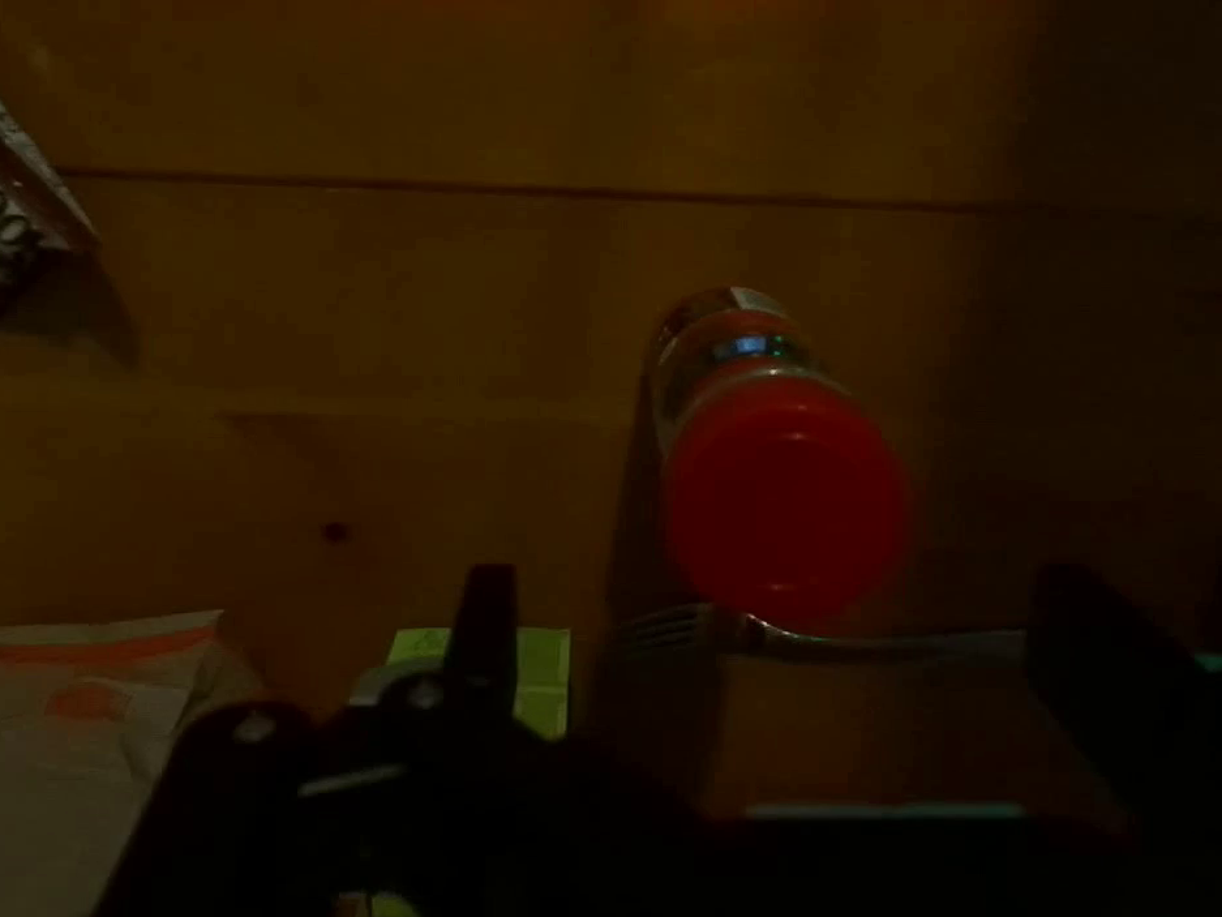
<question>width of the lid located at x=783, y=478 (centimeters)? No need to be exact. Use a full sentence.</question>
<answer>A gripper closing on the lid located at x=783, y=478 needs an opening of about 5 cm.</answer>
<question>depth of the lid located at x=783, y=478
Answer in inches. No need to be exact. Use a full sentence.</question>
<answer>The estimated depth of the lid located at x=783, y=478 from the camera is 8 in.</answer>
